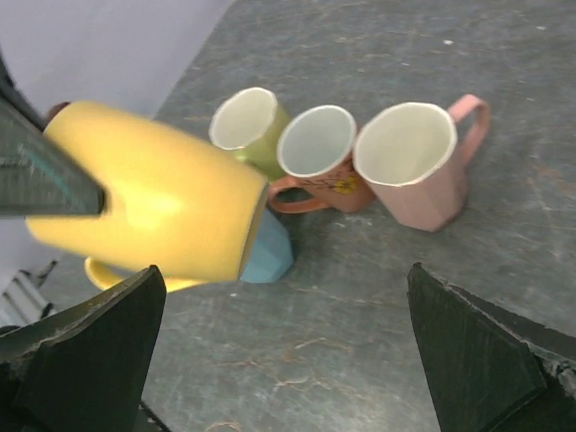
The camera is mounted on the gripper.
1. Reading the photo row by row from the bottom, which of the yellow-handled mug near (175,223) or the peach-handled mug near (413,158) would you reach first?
the yellow-handled mug
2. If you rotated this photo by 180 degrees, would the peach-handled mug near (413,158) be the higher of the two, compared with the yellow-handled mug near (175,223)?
no
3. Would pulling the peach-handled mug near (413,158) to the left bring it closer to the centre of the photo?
yes
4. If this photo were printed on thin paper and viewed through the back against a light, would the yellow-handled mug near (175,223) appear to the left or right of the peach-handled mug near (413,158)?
right
